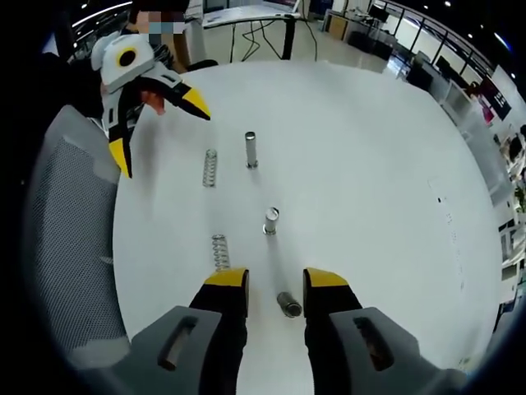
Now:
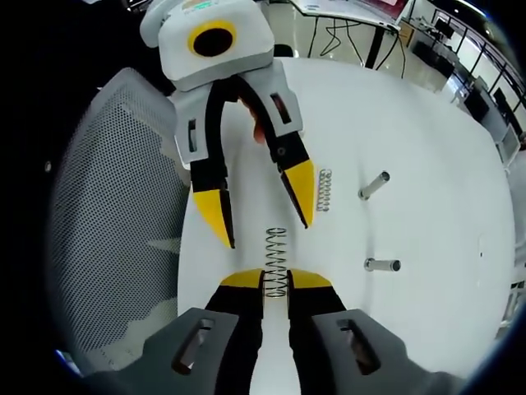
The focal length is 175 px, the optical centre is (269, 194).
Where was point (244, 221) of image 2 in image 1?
[152, 212]
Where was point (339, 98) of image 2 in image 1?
[240, 91]
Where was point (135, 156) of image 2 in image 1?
[75, 175]
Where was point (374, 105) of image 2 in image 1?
[276, 89]
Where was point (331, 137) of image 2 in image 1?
[226, 125]
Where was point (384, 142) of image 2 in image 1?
[283, 117]
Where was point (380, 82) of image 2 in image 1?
[288, 69]
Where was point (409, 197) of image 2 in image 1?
[317, 159]
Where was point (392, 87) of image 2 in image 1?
[302, 70]
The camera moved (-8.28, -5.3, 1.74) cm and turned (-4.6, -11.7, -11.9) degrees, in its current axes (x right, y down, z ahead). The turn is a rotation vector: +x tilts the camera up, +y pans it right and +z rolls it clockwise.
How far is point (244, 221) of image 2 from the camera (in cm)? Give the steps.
Match in image 1: (152, 212)
Lens distortion: too large to triangulate
Depth ≈ 20.3 cm
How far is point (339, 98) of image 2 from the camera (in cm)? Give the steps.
Match in image 1: (240, 91)
Lens distortion: too large to triangulate
Depth ≈ 27.0 cm
